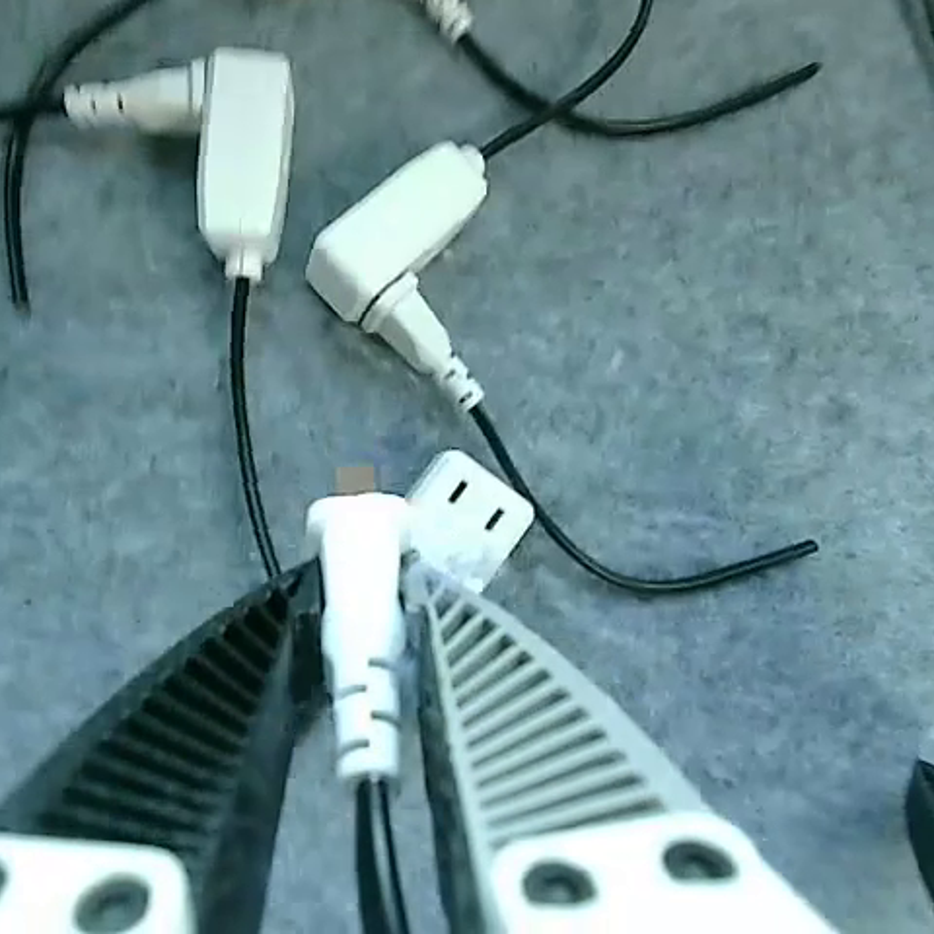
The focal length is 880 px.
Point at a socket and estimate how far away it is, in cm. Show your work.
Position in the image: (471, 516)
Edges: (412, 484), (507, 555)
Size in the image = √((507 - 412)² + (555 - 484)²) = 119 px
Real size ≈ 3.0 cm
Distance from the camera = focal length · real size / size in the image = 880 · 3.0 / 119 = 22.2 cm
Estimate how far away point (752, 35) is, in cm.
28.2
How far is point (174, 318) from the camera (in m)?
0.24
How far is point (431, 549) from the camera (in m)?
0.22
